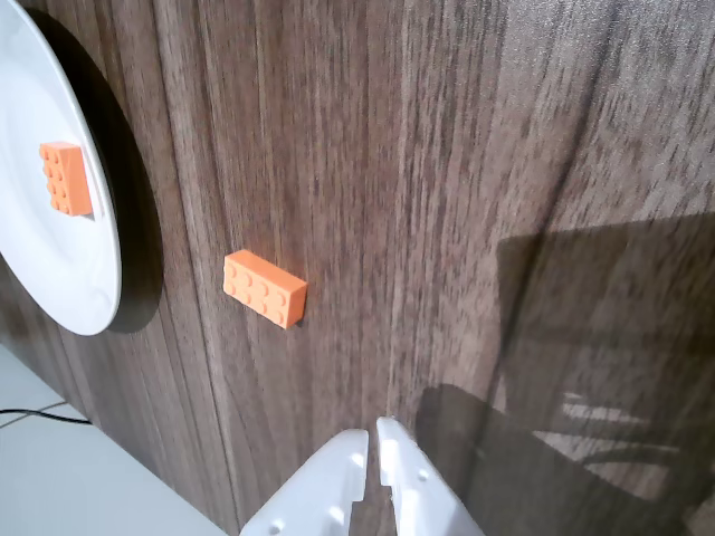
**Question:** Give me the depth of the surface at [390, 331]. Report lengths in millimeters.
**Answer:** 137 millimeters

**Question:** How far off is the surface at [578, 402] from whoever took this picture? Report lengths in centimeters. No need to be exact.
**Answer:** 11 centimeters

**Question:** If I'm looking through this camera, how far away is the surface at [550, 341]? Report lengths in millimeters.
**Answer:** 107 millimeters

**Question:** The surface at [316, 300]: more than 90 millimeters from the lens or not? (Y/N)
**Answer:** Y

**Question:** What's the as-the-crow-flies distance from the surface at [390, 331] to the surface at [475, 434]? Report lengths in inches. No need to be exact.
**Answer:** 2 inches

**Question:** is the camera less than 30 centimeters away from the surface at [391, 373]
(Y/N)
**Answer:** Y

